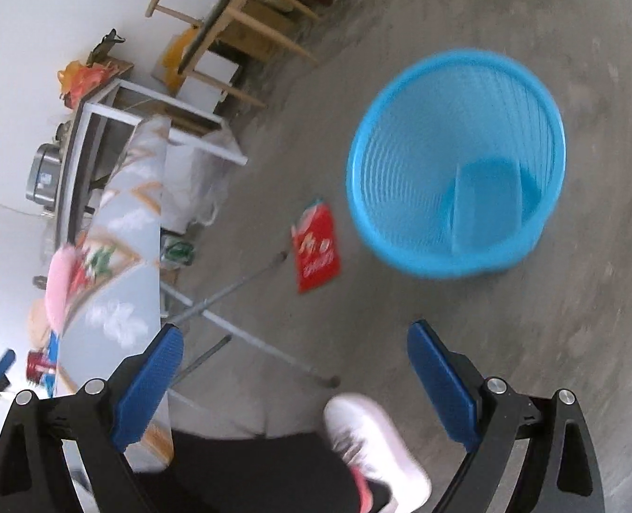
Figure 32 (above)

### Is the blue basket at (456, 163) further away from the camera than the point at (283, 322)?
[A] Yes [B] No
B

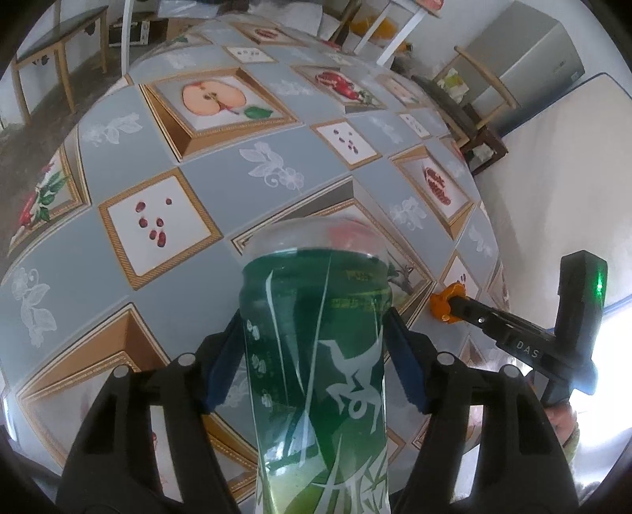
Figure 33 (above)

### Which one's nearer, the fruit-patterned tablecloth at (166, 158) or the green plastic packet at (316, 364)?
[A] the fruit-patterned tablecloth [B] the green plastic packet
B

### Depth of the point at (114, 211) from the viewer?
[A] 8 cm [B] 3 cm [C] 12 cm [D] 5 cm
C

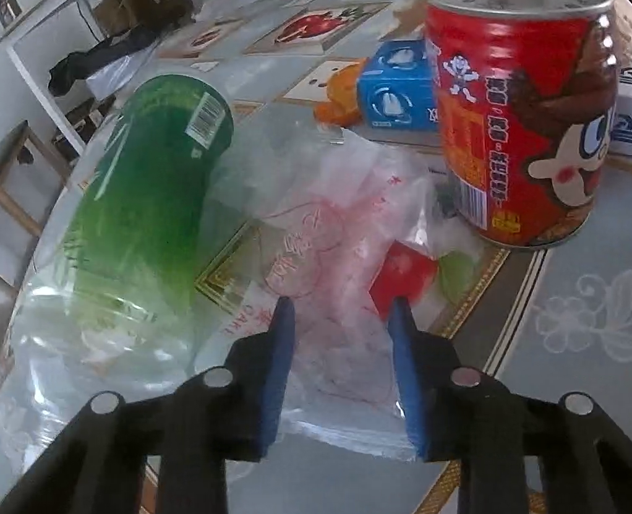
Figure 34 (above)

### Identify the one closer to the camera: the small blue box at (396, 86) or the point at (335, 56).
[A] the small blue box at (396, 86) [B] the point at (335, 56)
A

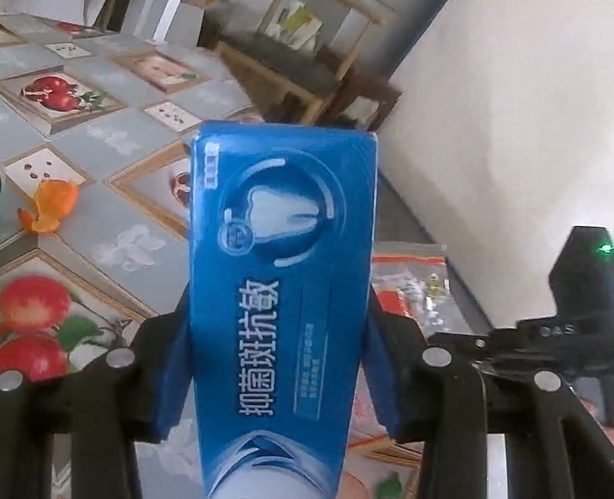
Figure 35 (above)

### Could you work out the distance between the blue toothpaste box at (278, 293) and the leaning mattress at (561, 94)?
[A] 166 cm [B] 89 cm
A

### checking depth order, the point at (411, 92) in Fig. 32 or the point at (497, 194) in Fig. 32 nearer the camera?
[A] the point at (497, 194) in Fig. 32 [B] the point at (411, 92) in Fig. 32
B

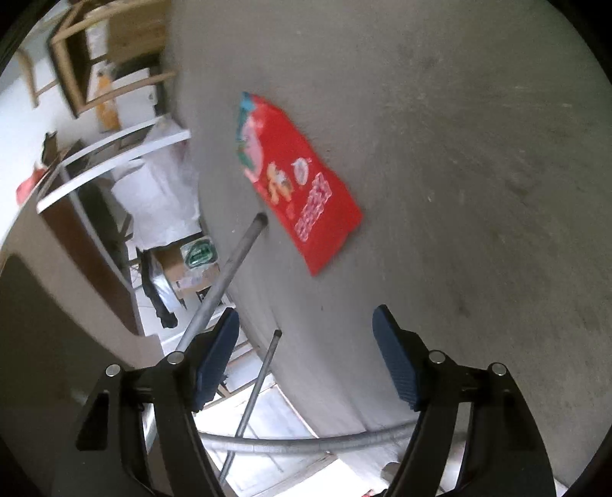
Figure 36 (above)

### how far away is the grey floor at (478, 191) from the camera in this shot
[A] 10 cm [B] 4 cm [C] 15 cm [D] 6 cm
A

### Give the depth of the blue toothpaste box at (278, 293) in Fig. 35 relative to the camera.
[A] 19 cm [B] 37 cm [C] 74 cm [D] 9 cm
D

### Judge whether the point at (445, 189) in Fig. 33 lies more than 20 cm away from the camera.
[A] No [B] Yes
B

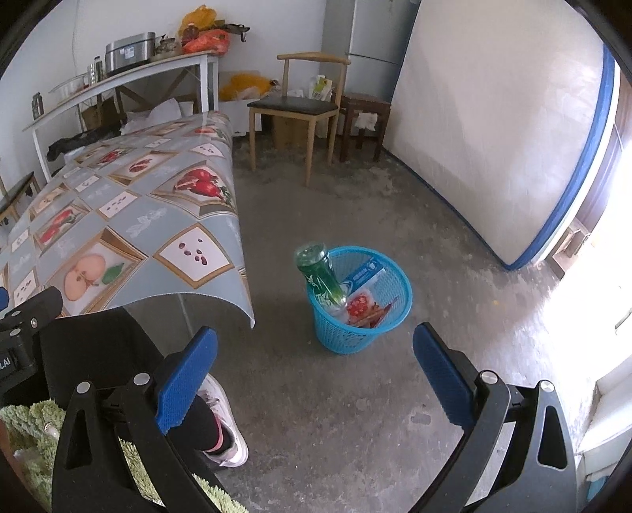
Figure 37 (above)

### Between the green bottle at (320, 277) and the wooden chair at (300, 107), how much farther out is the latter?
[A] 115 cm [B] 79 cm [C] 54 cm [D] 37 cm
C

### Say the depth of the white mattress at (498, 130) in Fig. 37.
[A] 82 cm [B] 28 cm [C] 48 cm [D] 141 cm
A

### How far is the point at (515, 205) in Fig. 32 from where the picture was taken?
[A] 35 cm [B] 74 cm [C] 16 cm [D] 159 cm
A

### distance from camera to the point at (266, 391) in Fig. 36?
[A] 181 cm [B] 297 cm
A

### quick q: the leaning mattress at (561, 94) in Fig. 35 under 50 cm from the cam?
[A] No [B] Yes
A

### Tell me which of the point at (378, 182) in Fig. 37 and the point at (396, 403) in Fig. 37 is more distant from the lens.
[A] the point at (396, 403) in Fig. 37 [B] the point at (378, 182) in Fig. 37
B

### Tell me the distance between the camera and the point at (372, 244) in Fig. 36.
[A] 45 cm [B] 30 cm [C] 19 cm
C

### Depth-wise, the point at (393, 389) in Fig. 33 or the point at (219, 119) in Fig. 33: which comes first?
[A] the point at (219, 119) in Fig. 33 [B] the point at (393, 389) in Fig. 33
B

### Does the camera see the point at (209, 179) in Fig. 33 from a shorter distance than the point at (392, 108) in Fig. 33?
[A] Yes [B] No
A

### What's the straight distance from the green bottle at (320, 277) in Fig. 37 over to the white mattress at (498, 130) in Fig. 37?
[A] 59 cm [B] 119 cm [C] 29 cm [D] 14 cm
B

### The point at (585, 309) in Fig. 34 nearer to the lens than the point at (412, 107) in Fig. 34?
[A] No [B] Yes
B

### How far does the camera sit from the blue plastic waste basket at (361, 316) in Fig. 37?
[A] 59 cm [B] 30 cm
A

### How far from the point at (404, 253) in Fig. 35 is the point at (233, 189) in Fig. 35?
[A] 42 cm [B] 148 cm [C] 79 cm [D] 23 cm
D

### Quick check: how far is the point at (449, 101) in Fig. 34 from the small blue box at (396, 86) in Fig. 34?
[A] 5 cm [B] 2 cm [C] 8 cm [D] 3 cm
C

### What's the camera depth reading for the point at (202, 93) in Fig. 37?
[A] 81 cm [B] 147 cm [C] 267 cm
A

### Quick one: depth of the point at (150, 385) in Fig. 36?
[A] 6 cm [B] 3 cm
A

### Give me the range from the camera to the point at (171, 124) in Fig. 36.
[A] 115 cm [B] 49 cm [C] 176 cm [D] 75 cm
D

